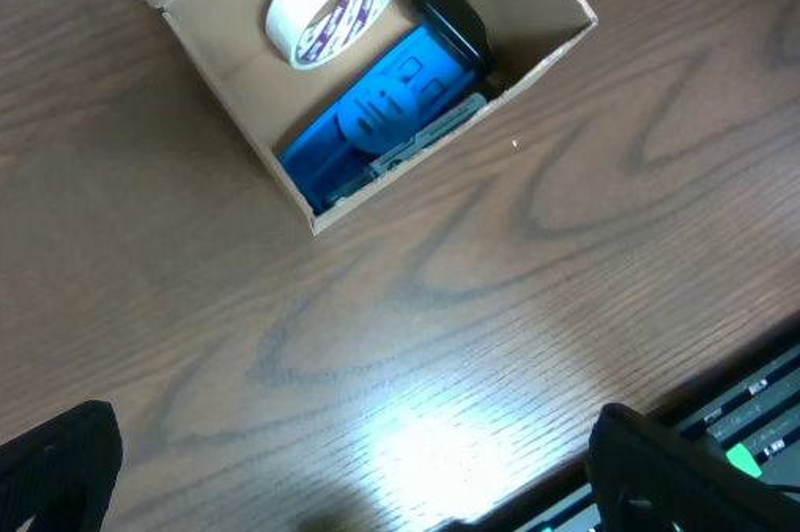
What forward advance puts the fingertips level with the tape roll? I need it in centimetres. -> 28.3
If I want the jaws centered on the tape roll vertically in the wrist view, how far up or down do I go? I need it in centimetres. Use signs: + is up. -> 4.3
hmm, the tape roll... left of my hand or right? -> left
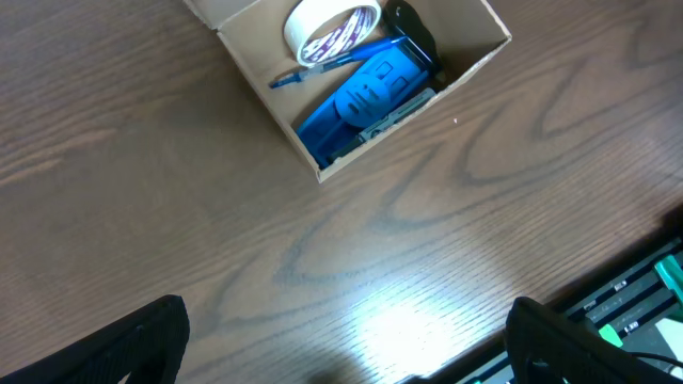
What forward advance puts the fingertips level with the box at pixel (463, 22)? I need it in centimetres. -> 27.0
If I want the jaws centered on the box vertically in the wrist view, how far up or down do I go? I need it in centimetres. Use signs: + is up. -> 7.3
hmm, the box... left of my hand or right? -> right
